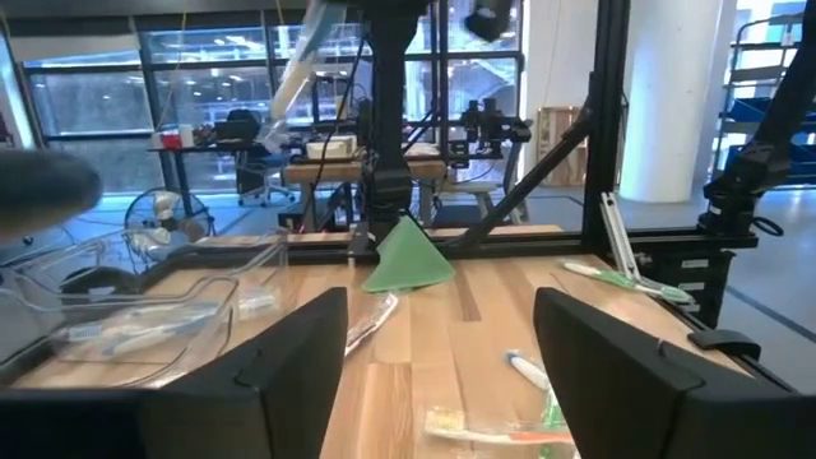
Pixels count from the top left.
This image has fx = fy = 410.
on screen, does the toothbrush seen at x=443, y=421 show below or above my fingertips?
In the frame, the toothbrush seen at x=443, y=421 is below the fingertips.
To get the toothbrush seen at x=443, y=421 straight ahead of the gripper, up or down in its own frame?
It's down.
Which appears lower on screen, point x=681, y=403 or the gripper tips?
Point x=681, y=403 is lower in the picture.
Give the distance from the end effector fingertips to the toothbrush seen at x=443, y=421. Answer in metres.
0.269 m, roughly.
